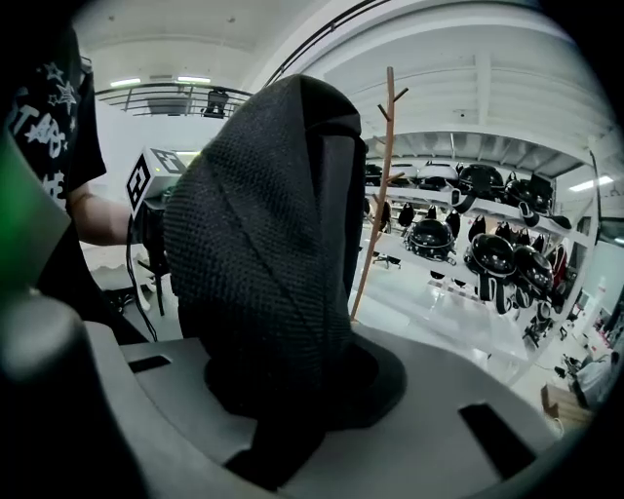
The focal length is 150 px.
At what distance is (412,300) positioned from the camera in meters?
1.093

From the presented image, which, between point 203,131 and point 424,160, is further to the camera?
point 203,131

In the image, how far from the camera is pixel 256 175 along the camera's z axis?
0.081m

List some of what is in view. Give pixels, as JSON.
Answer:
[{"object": "rack", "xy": [375, 196]}]

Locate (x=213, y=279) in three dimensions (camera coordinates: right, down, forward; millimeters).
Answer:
(-49, 16, 64)

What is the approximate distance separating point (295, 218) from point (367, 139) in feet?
4.343

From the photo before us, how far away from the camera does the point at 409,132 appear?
726 mm

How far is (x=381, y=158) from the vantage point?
142.9cm

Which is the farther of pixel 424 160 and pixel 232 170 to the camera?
pixel 424 160

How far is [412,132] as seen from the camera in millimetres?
706

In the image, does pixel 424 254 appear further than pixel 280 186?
Yes

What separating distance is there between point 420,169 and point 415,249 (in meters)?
0.569

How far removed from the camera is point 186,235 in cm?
6.2

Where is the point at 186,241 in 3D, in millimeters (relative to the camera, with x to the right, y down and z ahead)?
(-64, -3, 62)

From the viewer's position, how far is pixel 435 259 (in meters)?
0.814

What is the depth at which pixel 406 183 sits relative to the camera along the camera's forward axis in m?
0.919

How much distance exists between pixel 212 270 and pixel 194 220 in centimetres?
2.8

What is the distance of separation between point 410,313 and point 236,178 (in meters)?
1.307
